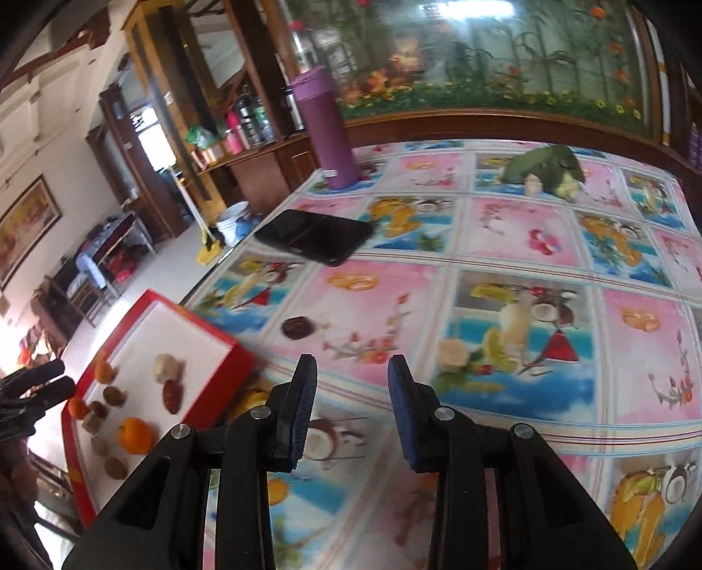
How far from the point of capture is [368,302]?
0.789 ft

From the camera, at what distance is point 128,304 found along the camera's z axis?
223.9 centimetres

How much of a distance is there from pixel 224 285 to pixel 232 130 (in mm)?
1644

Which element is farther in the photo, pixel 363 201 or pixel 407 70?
pixel 407 70

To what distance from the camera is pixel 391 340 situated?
8.11 inches

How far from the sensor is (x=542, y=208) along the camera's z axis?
0.268 meters

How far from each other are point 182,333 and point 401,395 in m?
0.268

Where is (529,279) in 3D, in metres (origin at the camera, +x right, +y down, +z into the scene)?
(0.161, -0.011, 0.202)

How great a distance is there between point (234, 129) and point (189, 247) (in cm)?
172.6

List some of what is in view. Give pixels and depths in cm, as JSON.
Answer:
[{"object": "flowery tabletop", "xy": [527, 246], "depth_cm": 23.0}]

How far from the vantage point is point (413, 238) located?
288 millimetres

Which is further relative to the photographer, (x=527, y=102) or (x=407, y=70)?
(x=407, y=70)

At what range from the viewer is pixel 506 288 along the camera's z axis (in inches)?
8.03

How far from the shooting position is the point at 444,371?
17.0 centimetres

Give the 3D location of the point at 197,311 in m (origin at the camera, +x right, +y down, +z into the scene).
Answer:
(-0.192, 0.024, 0.304)

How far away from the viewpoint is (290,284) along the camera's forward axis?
11.54 inches

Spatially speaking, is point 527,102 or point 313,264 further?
point 527,102

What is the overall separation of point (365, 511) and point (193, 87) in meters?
2.431
